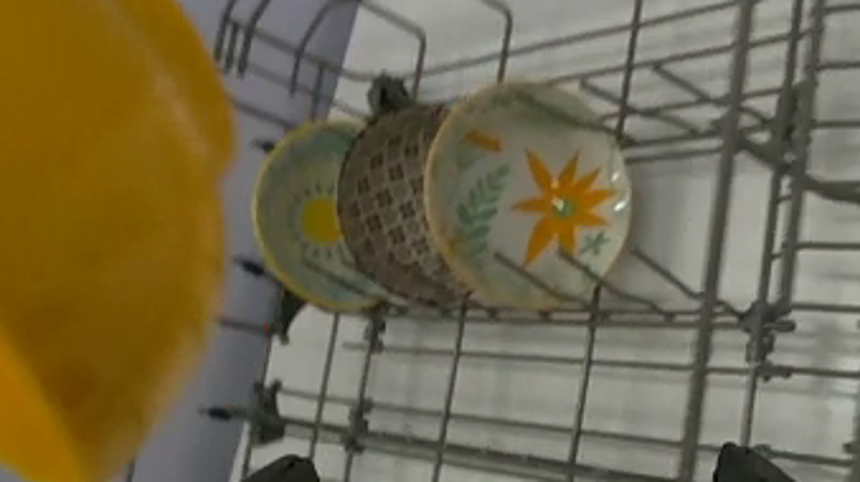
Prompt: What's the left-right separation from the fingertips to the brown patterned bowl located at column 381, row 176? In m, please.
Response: 0.089 m left, more or less.

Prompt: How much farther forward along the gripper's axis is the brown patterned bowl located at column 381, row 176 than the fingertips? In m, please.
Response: 0.347 m along the approach axis.

